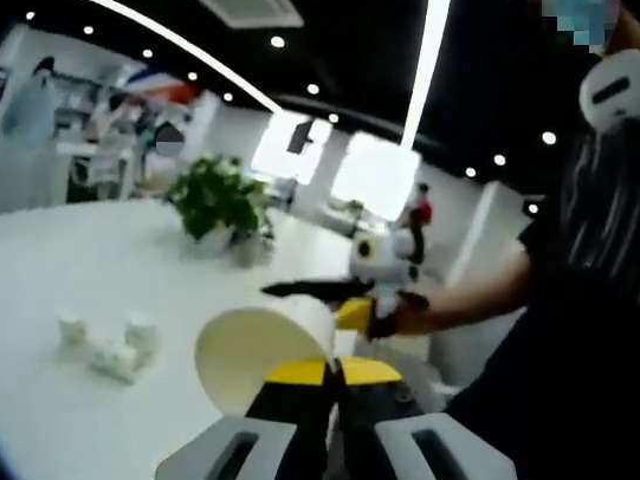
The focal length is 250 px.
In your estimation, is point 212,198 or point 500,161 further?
point 500,161

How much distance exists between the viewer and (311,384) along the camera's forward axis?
8.0cm

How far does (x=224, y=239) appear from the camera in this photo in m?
0.825

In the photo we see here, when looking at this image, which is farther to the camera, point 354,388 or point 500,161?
point 500,161

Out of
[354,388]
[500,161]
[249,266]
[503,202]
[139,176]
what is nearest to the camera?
[354,388]

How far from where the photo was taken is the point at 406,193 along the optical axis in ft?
16.410

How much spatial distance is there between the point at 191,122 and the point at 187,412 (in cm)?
622.1

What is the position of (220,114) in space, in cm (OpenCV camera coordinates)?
(-253.0, -320.6, 546.3)

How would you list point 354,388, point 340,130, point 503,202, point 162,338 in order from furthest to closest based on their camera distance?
1. point 340,130
2. point 503,202
3. point 162,338
4. point 354,388

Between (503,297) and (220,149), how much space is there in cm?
626.3

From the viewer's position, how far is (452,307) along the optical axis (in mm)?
327

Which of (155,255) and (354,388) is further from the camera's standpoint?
(155,255)

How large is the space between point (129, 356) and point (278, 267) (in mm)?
692

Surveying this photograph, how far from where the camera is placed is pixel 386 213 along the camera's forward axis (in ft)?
16.711

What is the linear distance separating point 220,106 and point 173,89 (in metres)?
1.538

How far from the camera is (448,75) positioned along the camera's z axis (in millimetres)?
2176

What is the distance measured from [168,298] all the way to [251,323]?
523mm

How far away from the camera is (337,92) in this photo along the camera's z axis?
4074 millimetres

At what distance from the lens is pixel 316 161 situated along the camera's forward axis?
211.34 inches

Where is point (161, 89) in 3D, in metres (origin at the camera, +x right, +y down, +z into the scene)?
(-3.363, -3.212, 3.821)

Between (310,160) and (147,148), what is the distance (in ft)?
13.694

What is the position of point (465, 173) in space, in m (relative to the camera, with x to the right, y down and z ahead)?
(3.146, -1.485, 4.689)

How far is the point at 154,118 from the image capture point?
121.52 inches
